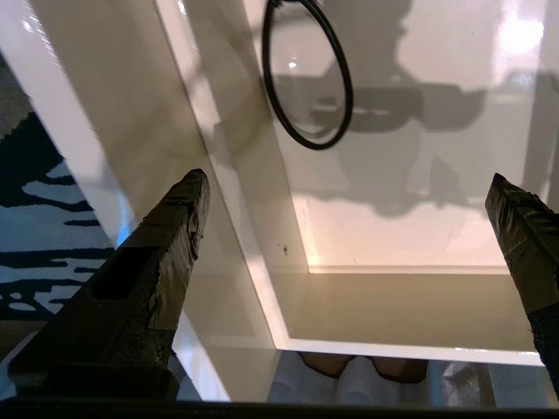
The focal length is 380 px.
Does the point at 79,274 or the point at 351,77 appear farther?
the point at 79,274

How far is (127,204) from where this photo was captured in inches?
5.65

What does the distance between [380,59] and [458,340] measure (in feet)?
0.59

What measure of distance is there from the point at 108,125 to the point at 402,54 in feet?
0.50

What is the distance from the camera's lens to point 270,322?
254 mm

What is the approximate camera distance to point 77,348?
69 millimetres

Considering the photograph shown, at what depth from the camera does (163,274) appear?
0.09 metres

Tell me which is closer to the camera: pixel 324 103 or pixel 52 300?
pixel 324 103

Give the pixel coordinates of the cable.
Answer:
(307, 75)

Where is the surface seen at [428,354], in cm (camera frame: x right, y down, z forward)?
(9.8, 9.5, 23.7)

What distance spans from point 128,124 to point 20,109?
0.67 metres

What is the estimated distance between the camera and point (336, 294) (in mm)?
285

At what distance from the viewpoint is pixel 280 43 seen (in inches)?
8.51

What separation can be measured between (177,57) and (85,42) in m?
0.05

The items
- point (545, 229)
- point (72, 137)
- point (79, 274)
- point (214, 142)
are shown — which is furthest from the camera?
point (79, 274)

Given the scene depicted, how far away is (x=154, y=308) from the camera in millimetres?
88

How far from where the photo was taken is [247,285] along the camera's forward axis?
231 mm

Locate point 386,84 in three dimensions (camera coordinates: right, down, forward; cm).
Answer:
(6.3, -7.2, 21.2)
